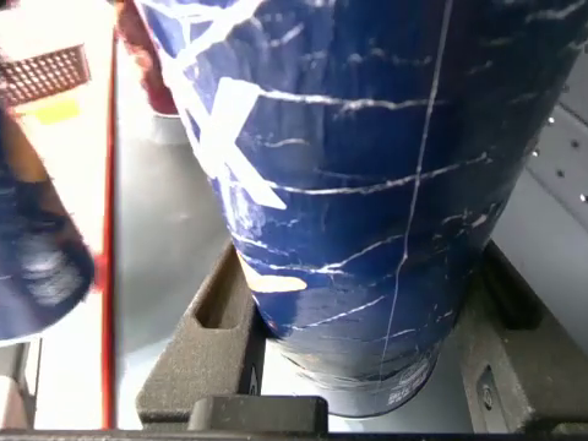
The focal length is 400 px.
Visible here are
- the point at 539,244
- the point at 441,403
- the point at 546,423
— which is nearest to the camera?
the point at 546,423

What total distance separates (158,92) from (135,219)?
0.122 m

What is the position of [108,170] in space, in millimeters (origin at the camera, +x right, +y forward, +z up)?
(-146, 329, 39)

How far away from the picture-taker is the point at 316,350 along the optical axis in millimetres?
90

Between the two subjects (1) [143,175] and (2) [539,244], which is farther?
(1) [143,175]

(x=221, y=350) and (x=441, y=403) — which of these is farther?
(x=441, y=403)

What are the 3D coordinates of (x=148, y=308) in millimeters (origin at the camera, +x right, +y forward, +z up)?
(-85, 245, -52)

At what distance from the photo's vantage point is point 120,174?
32.4cm

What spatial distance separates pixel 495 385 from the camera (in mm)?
78

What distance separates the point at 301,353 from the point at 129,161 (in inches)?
11.27

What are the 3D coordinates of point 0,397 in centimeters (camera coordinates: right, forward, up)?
(-24.8, 36.0, -15.0)

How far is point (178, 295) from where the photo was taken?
24.7 cm

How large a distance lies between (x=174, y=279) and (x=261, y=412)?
20.0cm

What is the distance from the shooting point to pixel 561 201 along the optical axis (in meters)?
0.251

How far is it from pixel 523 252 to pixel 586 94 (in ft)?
0.328

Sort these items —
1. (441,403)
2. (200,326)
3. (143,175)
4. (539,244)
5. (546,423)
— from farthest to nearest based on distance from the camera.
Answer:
(143,175) > (539,244) > (441,403) > (200,326) > (546,423)

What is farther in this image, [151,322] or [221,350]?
[151,322]

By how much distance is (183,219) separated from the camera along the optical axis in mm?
285

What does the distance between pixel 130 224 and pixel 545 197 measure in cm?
28.8

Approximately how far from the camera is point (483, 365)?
84 millimetres

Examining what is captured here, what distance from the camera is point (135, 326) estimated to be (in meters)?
0.238

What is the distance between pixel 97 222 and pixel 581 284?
0.317 meters

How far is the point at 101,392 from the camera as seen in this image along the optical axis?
21.7cm
